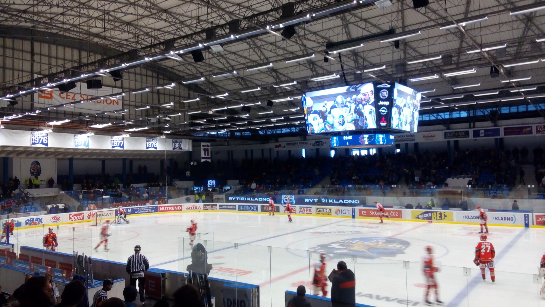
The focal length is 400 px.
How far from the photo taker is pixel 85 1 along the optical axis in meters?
22.0

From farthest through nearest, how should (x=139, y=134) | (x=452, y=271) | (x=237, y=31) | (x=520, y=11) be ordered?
(x=139, y=134)
(x=237, y=31)
(x=520, y=11)
(x=452, y=271)

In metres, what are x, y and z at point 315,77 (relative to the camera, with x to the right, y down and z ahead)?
(2.35, -4.16, 22.08)

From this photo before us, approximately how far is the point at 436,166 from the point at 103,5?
29247mm

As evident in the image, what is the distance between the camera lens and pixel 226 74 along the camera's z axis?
65.5ft

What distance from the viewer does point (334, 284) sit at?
663 centimetres

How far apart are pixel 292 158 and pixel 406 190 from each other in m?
21.4

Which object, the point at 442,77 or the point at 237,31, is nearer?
the point at 237,31

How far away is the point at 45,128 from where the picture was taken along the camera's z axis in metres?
31.5

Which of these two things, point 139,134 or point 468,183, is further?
point 139,134

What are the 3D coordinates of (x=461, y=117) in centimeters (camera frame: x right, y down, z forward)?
(1759, -338, 3727)

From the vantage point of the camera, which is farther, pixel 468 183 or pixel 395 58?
pixel 468 183

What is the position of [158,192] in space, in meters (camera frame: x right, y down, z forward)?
(-10.01, 3.41, 35.48)

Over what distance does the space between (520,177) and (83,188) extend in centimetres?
3855

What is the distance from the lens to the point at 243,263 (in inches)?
335

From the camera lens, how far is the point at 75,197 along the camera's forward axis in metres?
30.7

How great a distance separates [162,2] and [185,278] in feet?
60.5

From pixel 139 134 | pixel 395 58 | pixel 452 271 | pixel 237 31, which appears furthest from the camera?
pixel 139 134

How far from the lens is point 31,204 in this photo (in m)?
27.5

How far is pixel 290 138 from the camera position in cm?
4651

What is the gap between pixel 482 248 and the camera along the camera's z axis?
35.5 feet

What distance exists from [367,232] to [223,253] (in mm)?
13880

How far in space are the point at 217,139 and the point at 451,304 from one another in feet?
151
